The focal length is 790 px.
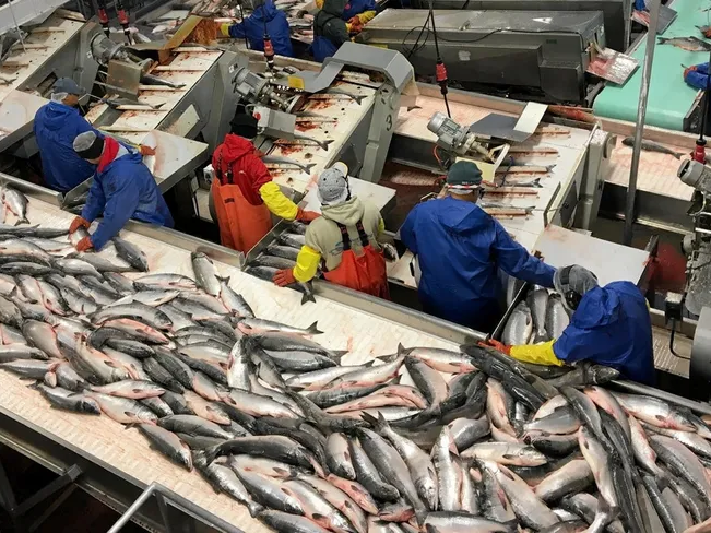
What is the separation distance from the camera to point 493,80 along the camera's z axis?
25.2 feet

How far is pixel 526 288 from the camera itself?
15.1 ft

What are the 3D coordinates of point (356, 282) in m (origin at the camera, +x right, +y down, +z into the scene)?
(0.00, 0.10, 5.01)

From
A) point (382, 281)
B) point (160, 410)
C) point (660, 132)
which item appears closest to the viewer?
point (160, 410)

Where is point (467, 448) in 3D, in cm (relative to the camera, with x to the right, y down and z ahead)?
(52, 84, 369)

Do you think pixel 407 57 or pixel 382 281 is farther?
pixel 407 57

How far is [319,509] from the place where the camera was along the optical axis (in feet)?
11.5

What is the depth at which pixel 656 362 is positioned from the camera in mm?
4574

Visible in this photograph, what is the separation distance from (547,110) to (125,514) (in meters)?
4.36

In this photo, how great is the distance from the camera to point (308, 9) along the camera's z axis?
33.4 feet

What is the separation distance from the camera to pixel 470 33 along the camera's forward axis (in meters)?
7.53

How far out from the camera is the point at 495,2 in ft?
26.8

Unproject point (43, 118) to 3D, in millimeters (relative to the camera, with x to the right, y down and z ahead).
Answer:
(-2561, -1214, 6335)

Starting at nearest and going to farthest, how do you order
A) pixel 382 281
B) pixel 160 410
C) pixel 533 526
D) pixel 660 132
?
pixel 533 526
pixel 160 410
pixel 382 281
pixel 660 132

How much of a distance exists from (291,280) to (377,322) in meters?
0.65

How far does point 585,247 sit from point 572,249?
80 millimetres

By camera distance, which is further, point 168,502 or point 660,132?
point 660,132

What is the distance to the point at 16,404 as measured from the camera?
4.33 m

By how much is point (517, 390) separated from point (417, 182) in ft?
14.1

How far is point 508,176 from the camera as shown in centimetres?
578

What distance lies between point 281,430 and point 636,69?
514 centimetres

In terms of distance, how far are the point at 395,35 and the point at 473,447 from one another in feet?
17.8

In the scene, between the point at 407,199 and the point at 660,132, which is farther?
the point at 407,199
